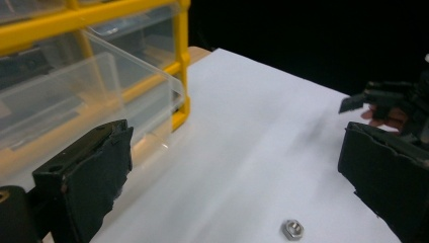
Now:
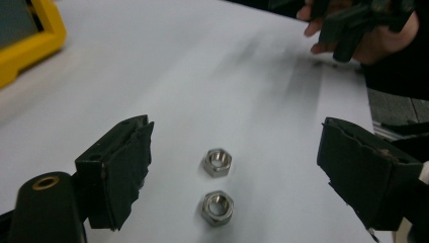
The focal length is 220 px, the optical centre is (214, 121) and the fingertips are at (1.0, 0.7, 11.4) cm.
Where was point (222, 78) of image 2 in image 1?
[295, 156]
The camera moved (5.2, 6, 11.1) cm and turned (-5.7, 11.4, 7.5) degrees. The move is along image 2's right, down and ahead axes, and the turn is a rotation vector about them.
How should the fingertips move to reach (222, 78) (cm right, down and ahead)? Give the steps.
In image 1: (295, 156)
Lens distortion: small
With the camera's turn undone = (295, 156) rotated by (5.7, -11.4, -7.5) degrees = (250, 125)
Parallax in y = 125 - 78 = 47 px
Pixels from centre = 125 - 121 = 4 px
Depth = (focal length * move down - pixels from centre * move ahead) / parallax = (220 * 6 - 4 * 11.1) / 47 = (1320 - 44.4) / 47 = 1275.6 / 47 = 27.1 cm
Right of the camera = (x - centre x) * depth / focal length = (222 - 214) * 27.1 / 220 = 1.0 cm
Down from the camera = (y - centre y) * depth / focal length = (78 - 121) * 27.1 / 220 = -5.3 cm
Offset = (right, down, depth) - fingertips = (1.0, -5.3, 27.1) - (1.0, 0.7, 11.4) = (0.0, -6.0, 15.7) cm
Would the fingertips close on that exact spot? no
